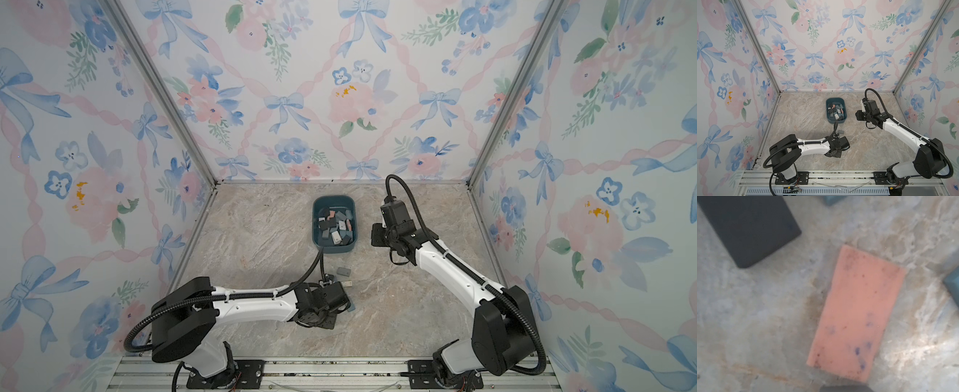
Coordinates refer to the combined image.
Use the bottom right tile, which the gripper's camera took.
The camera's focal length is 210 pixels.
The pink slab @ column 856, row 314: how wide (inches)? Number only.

1.0

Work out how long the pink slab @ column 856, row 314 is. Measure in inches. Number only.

1.7

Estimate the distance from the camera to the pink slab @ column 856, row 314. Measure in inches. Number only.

3.1

